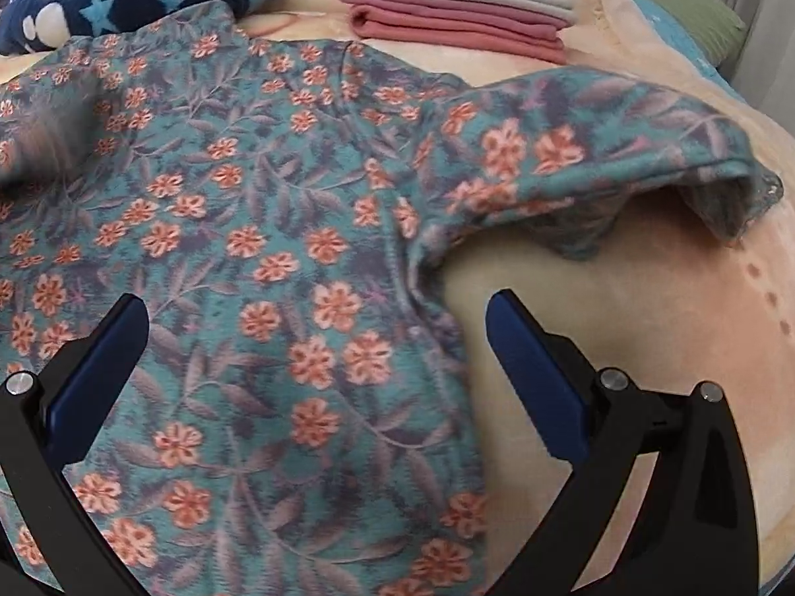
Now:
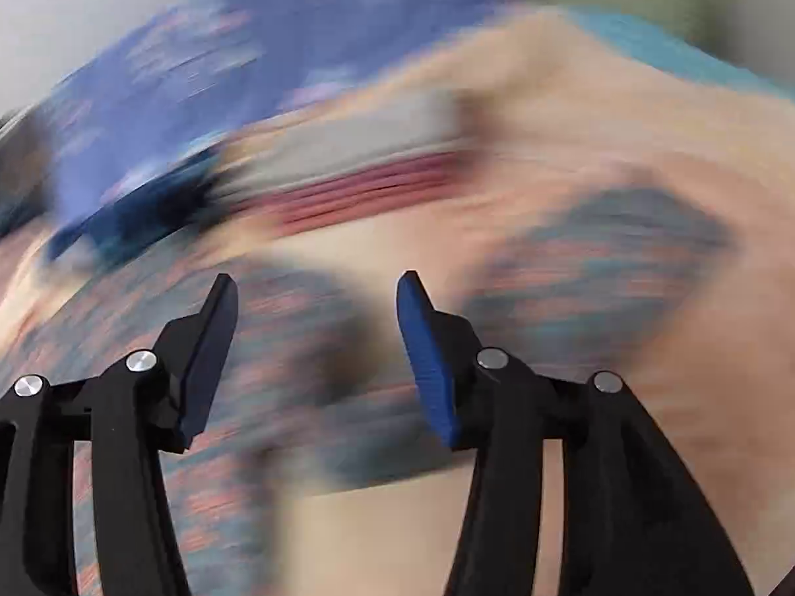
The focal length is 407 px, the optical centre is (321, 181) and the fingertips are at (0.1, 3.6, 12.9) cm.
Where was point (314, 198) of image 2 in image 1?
[413, 6]
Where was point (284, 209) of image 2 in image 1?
[375, 6]
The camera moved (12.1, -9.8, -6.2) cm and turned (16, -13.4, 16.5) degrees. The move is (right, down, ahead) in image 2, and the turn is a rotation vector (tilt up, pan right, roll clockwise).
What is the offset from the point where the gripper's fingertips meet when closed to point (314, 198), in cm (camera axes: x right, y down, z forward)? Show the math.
In image 1: (413, 6)
Lens distortion: large, but it has little effect on this depth
Corrected for the turn = (413, 6) rotated by (-16, 13.4, -16.5) degrees = (468, 90)
Disparity in x = 468 - 314 = 154 px
Pixels from centre = 468 - 321 = 147 px
Depth = (focal length * move right - pixels from centre * move ahead) / disparity = (407 * 12.1 - 147 * (-6.2)) / 154 = (4924.7 - (-911.4)) / 154 = 5836.1 / 154 = 37.9 cm
Right of the camera = (x - centre x) * depth / focal length = (314 - 321) * 37.9 / 407 = -0.7 cm
Down from the camera = (y - centre y) * depth / focal length = (198 - 181) * 37.9 / 407 = 1.6 cm
From the fingertips = (right, down, depth) - fingertips = (-0.7, 1.6, 37.9) - (0.1, 3.6, 12.9) = (-0.8, -2.0, 25.0) cm
Between the fingers? no
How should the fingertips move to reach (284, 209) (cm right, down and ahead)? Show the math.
In image 1: (375, 6)
Lens distortion: small
Corrected for the turn = (375, 6) rotated by (-16, 13.4, -16.5) degrees = (432, 102)
Disparity in x = 432 - 284 = 148 px
Pixels from centre = 432 - 321 = 111 px
Depth = (focal length * move right - pixels from centre * move ahead) / disparity = (407 * 12.1 - 111 * (-6.2)) / 148 = (4924.7 - (-688.2)) / 148 = 5612.9 / 148 = 37.9 cm
Right of the camera = (x - centre x) * depth / focal length = (284 - 321) * 37.9 / 407 = -3.4 cm
Down from the camera = (y - centre y) * depth / focal length = (209 - 181) * 37.9 / 407 = 2.6 cm
From the fingertips = (right, down, depth) - fingertips = (-3.4, 2.6, 37.9) - (0.1, 3.6, 12.9) = (-3.5, -1.0, 25.0) cm
Between the fingers? no
